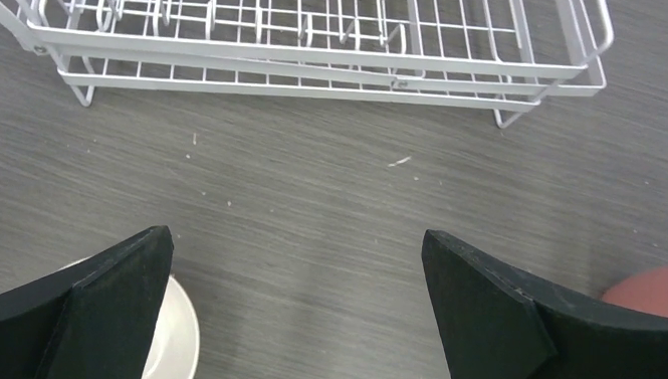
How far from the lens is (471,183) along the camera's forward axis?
1.360ft

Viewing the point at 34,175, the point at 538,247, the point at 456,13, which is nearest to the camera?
the point at 34,175

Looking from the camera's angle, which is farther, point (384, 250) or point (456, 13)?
point (456, 13)

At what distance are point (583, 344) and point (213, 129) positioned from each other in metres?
0.354

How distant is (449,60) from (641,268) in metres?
0.280

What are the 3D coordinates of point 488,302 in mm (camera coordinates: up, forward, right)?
(-25, 101, 35)

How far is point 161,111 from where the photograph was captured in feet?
1.238

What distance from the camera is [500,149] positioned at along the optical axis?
43.4 centimetres

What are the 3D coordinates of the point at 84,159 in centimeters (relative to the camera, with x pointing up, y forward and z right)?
(2.5, 35.0, -21.0)

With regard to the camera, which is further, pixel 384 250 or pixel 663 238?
pixel 663 238

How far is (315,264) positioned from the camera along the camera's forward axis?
361 mm

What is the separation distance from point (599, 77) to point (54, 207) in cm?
47.3

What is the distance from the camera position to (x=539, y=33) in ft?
1.623

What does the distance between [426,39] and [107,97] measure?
1.018 feet

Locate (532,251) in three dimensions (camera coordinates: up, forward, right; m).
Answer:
(-0.056, 0.404, 0.178)

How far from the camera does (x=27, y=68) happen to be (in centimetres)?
36.5

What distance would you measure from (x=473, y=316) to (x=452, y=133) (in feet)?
1.118

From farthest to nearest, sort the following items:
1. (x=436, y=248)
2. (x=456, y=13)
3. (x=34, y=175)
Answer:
(x=456, y=13) > (x=34, y=175) > (x=436, y=248)

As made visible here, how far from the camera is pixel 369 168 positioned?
39.9cm

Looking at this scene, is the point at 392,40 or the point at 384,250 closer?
the point at 384,250

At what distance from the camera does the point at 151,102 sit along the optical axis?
0.378 metres

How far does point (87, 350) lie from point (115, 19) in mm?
360

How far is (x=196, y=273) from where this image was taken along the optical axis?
339 mm
